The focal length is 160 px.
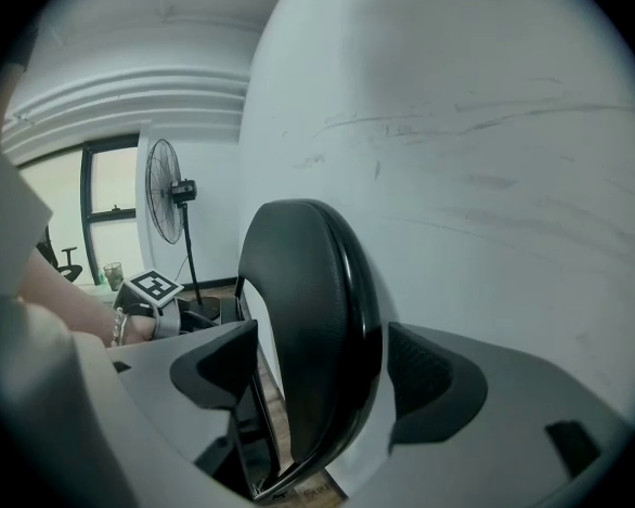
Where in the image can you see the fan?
(163, 205)

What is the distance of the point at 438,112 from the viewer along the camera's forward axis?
61 mm

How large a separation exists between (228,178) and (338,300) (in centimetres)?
183.9

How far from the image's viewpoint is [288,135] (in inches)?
9.64

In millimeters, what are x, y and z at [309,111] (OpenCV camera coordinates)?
(-13, -195, 179)

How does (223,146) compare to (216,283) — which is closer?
(223,146)

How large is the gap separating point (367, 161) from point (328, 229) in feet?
0.21

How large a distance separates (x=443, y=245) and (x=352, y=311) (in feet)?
0.22

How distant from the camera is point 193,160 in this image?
125.4cm

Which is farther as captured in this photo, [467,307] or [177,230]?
[177,230]

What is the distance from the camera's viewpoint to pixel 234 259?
68.10 inches

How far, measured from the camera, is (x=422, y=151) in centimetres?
7.6

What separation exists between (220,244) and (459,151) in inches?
75.10

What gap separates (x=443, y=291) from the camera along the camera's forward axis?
76 mm

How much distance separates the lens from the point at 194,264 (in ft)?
5.00

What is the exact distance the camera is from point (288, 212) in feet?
0.45

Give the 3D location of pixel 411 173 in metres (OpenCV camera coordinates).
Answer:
(0.058, -0.049, 0.086)

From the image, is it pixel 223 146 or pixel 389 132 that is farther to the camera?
pixel 223 146
